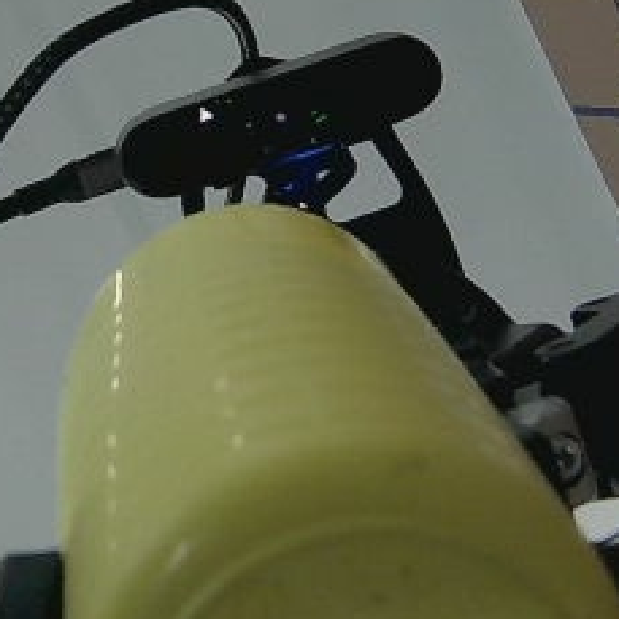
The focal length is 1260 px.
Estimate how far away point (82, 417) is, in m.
0.162
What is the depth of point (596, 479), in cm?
23.3
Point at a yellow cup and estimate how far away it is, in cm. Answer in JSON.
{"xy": [341, 598], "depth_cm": 11.3}
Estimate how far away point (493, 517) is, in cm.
11.6
